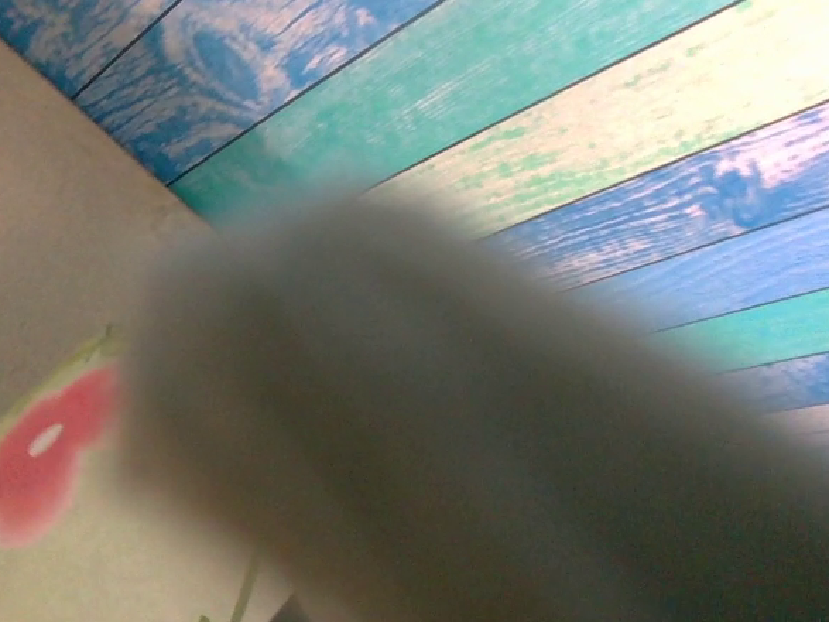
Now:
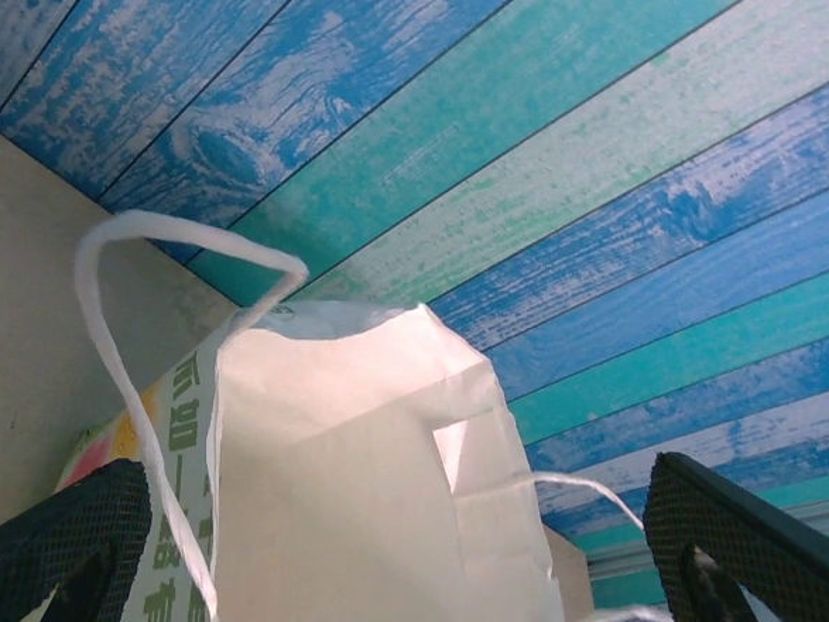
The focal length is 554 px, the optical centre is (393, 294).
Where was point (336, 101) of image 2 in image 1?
[359, 12]
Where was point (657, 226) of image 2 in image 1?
[696, 205]
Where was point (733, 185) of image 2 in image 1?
[791, 169]
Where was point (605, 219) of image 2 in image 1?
[640, 190]
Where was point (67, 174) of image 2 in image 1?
[38, 63]
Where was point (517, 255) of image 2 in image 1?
[537, 219]
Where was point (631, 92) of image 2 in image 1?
[702, 44]
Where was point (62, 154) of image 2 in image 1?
[33, 38]
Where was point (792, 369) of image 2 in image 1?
[805, 376]
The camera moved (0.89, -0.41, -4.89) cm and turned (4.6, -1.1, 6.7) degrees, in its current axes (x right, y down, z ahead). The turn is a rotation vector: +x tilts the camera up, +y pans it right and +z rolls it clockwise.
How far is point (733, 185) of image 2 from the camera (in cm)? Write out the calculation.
Same point in image 1: (791, 169)
Lens distortion: small
With the camera's turn undone = (791, 169) rotated by (-4.6, 1.1, -6.7) degrees = (785, 168)
Shift in x = 785 - 733 = 52 px
Pixels from centre = 785 - 393 = 392 px
Depth = (focal length * move right - pixels from centre * move ahead) / shift = (554 * 0.89 - 392 * (-4.89)) / 52 = (493.06 - (-1916.88)) / 52 = 2409.94 / 52 = 46.3 cm
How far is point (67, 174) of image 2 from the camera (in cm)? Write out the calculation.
Same point in image 1: (38, 63)
Lens distortion: small
With the camera's turn undone = (38, 63) rotated by (-4.6, 1.1, -6.7) degrees = (41, 156)
Shift in x = 41 - 67 = -26 px
Pixels from centre = 41 - 393 = -352 px
Depth = (focal length * move right - pixels from centre * move ahead) / shift = (554 * 0.89 - (-352) * (-4.89)) / (-26) = (493.06 - 1721.28) / (-26) = -1228.22 / (-26) = 47.2 cm
